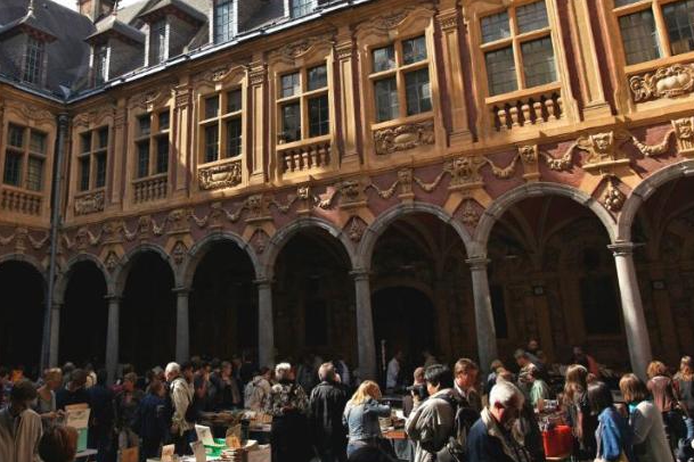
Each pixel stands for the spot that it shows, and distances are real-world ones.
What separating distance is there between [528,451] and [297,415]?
136 inches

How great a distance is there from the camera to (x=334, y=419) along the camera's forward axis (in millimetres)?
7797

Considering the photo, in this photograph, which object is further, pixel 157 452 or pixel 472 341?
pixel 472 341

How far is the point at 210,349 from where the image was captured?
19339mm

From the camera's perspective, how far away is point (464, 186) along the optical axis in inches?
487

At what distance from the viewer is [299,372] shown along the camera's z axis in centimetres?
1293

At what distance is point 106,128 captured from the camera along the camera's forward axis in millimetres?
17746

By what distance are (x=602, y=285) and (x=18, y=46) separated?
15617 mm

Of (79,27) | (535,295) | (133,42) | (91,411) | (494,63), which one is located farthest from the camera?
(79,27)

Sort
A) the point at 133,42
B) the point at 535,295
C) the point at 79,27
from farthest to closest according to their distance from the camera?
the point at 79,27 > the point at 133,42 > the point at 535,295

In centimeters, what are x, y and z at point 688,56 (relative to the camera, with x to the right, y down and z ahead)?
(512, -268, 1089)

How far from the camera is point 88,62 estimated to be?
20.6 metres

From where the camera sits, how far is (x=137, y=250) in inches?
641

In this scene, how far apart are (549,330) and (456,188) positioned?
4.30 m

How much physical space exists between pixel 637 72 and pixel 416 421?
8406 mm

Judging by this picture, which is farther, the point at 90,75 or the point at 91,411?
the point at 90,75

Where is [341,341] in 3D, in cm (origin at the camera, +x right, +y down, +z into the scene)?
(-20, 255, 1732)

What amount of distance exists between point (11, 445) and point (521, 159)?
915 centimetres

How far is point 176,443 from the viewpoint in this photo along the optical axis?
9.90 meters

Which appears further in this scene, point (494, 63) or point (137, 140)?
point (137, 140)

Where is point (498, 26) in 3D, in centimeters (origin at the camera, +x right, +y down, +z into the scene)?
(273, -374, 1275)

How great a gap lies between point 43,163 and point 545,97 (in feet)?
42.0

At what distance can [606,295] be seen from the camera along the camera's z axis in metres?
14.7
